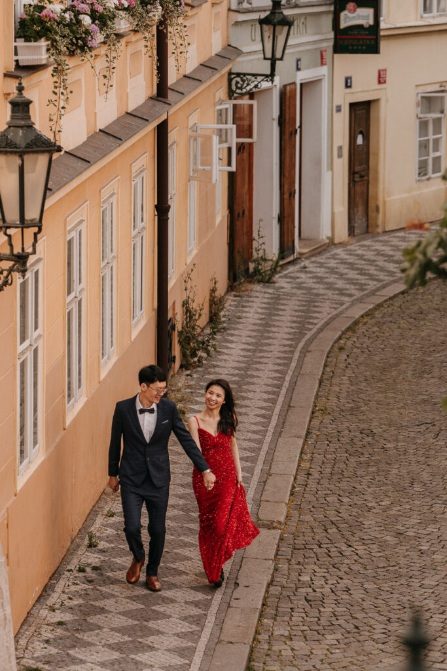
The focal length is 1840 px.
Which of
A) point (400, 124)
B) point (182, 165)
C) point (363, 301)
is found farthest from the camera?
point (400, 124)

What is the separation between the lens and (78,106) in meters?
12.9

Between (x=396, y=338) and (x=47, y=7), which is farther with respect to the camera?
(x=396, y=338)

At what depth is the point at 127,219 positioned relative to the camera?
15.6 meters

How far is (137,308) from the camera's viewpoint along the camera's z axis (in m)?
16.8

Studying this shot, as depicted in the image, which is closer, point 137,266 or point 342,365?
point 137,266

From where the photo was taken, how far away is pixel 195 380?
782 inches

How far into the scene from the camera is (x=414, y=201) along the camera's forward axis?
33.7m

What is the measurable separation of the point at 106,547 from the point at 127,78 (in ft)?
14.9

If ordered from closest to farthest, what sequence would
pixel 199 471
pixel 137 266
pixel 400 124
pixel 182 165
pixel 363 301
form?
pixel 199 471 < pixel 137 266 < pixel 182 165 < pixel 363 301 < pixel 400 124

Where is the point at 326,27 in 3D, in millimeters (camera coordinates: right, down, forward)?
(1651, -4938, 29613)

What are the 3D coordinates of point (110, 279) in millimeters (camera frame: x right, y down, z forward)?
(-903, -449, 14783)

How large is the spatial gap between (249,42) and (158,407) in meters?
14.8

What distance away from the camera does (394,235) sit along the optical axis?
33.0 metres

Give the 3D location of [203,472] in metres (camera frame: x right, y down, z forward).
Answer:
(-0.13, 0.88, 11.82)

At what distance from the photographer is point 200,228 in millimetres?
22607

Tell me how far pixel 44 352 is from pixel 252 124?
596 inches

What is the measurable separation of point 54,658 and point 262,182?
709 inches

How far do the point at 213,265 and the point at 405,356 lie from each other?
3743 mm

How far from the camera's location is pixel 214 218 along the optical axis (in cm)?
2448

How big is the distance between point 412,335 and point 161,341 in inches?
234

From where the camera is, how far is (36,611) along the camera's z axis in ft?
37.0

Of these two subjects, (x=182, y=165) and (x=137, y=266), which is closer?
(x=137, y=266)
